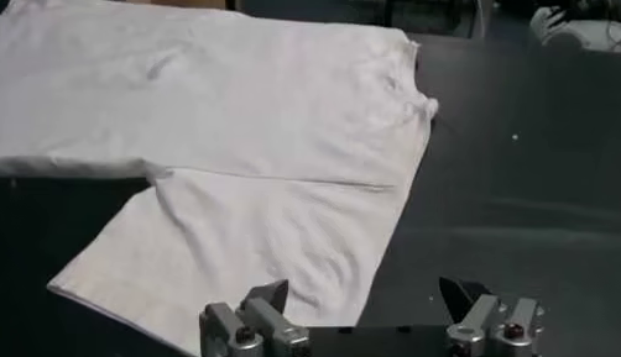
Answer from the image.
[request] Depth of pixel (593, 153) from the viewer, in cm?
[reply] 35.6cm.
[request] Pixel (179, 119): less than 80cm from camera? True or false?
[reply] True.
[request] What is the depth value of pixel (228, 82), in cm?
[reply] 45.8cm.
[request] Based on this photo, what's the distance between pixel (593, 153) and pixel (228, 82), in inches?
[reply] 14.7in.
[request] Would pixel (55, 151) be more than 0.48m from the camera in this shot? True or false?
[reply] False.
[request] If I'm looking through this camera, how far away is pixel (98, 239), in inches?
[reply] 11.3in.
